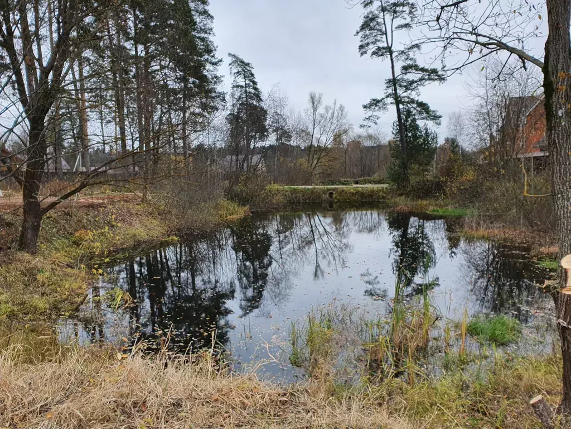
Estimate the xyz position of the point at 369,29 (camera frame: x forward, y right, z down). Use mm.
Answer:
(22250, 5104, -11242)

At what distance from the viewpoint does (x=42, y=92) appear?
363cm

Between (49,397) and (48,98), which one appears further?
(48,98)

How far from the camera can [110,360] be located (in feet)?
12.4

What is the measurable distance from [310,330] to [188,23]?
1035 centimetres

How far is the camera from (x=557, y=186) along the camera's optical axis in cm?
275

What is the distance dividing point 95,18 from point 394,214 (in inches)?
677

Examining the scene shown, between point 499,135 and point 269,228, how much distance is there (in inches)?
397

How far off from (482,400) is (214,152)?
1670cm

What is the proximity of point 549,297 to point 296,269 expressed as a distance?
5292mm

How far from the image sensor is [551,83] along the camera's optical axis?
8.79 feet

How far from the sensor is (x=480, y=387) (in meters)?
3.49

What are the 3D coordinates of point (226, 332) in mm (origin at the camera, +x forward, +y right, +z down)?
(5523, -897, 1772)

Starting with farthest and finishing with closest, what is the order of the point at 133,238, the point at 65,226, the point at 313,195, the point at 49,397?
the point at 313,195 → the point at 133,238 → the point at 65,226 → the point at 49,397

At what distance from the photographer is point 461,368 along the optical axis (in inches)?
161

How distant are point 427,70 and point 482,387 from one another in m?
20.1

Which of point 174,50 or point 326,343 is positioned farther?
point 174,50

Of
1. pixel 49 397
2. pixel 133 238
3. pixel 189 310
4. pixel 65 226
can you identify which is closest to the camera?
pixel 49 397

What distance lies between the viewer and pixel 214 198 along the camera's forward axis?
1786 cm

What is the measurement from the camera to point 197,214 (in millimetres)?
15484

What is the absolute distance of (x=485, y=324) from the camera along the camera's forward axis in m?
5.10

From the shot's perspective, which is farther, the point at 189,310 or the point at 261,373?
the point at 189,310

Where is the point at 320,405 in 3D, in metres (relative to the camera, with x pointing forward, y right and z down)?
(2.83, 0.27, 1.47)
